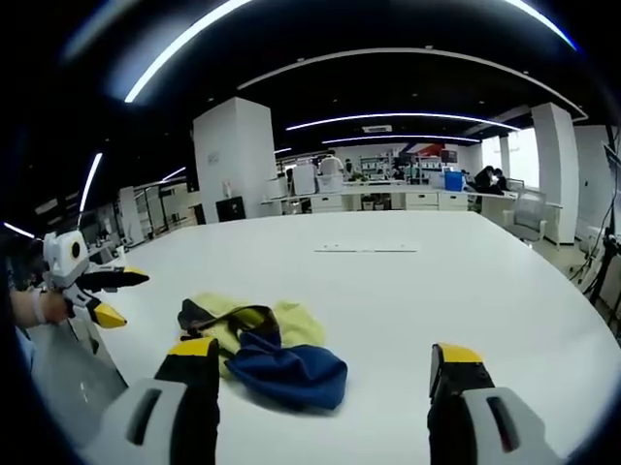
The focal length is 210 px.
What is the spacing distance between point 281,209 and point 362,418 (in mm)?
3283

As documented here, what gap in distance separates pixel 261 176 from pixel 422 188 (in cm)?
241.9

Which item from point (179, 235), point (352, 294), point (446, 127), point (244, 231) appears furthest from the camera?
point (446, 127)

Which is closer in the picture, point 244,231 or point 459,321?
point 459,321

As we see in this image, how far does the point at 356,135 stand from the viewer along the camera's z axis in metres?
5.51

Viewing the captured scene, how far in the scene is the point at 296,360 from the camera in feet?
0.62

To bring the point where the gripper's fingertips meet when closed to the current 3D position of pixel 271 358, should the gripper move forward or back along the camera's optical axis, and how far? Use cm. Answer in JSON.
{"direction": "forward", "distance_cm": 6.7}

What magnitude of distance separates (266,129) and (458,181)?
3.17 meters

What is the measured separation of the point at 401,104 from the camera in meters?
3.50

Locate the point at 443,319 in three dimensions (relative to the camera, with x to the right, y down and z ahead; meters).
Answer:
(0.184, 0.106, 0.258)

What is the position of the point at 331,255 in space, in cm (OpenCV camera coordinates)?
(2.4, 1.7, 55.8)

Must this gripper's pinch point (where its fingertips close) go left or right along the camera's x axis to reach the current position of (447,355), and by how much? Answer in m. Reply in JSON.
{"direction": "right", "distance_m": 0.053}

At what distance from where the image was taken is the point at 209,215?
9.654 feet

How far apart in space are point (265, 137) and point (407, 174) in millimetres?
4201

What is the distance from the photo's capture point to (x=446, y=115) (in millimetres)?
3454

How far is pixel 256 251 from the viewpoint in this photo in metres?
0.67

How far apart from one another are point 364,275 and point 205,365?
0.39 m

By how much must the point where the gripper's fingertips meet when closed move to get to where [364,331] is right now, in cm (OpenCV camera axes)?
(4.8, 6.2, 14.1)

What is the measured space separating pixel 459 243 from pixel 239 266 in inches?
25.88

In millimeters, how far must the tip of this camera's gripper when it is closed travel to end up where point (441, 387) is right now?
77

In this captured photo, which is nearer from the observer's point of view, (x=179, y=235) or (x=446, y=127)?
(x=179, y=235)

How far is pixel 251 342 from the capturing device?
0.710 feet

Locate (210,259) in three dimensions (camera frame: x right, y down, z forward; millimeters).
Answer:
(-397, 36, 646)

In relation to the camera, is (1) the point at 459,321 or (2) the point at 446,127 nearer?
(1) the point at 459,321

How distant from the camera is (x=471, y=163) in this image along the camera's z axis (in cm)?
501.1

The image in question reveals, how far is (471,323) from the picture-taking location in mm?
231

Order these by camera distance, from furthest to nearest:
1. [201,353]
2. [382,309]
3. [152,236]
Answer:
[152,236] > [382,309] > [201,353]
